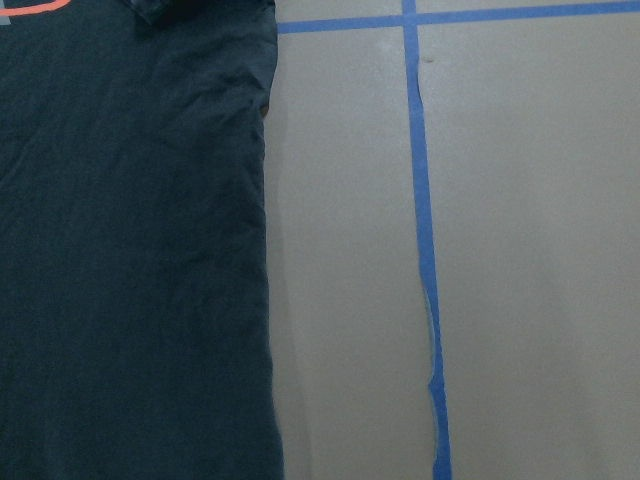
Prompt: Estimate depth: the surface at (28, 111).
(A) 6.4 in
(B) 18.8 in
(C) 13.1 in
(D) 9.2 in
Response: (C) 13.1 in

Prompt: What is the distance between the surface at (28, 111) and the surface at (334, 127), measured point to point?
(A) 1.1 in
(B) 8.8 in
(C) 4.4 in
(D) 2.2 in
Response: (B) 8.8 in

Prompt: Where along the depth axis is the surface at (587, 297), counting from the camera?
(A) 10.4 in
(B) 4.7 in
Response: (A) 10.4 in

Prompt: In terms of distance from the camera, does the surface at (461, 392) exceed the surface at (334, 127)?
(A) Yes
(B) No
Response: (B) No

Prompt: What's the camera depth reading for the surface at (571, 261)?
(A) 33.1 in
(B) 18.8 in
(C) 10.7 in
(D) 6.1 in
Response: (C) 10.7 in

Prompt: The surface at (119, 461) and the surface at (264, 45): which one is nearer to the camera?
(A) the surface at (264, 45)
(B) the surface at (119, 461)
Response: (B) the surface at (119, 461)

